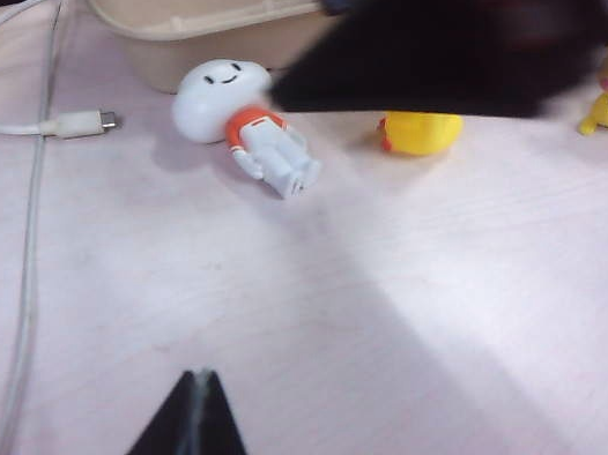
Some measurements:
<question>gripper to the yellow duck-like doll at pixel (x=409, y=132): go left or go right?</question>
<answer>right</answer>
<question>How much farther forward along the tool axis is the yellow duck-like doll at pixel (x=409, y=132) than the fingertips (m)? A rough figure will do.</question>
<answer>about 0.17 metres</answer>
